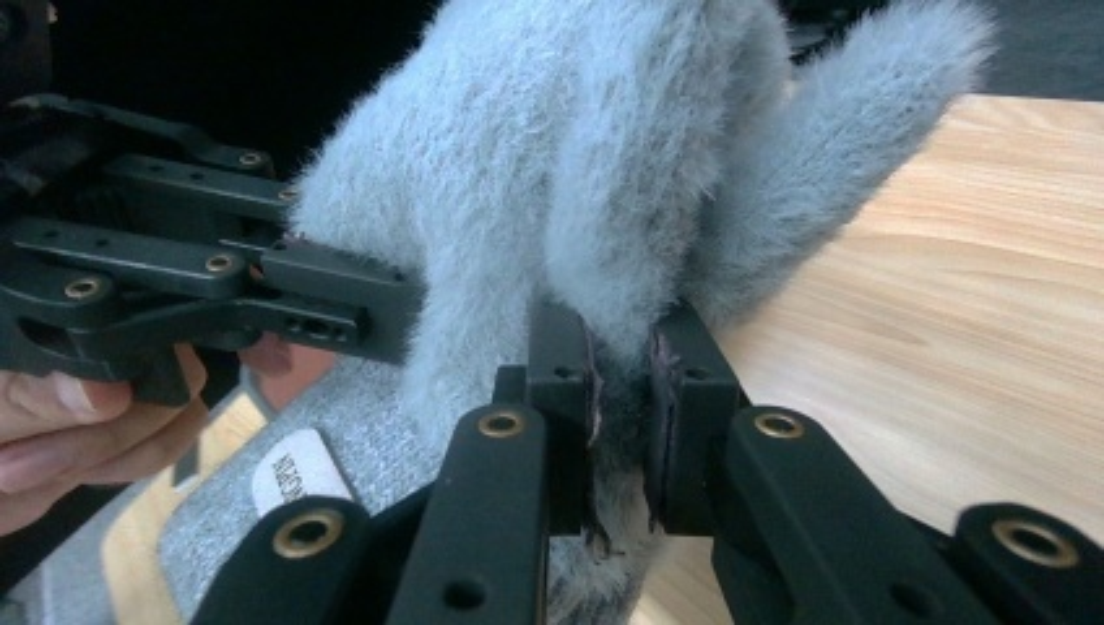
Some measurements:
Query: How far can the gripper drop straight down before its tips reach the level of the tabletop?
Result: ~18.5 centimeters
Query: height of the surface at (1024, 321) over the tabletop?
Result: ~0.0 centimeters
